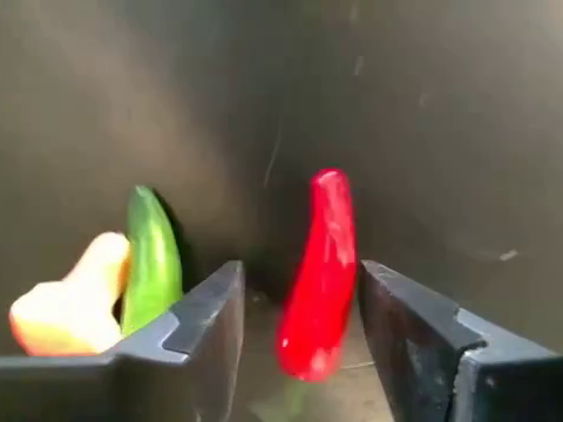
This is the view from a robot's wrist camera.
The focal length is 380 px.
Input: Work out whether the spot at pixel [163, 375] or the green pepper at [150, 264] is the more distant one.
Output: green pepper at [150, 264]
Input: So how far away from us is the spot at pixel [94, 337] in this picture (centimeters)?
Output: 9.8
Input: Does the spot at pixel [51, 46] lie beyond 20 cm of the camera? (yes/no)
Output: No.
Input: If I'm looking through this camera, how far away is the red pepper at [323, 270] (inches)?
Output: 4.0
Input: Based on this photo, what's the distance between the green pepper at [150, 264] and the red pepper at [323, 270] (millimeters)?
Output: 48
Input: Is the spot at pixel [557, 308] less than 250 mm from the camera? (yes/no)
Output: Yes.
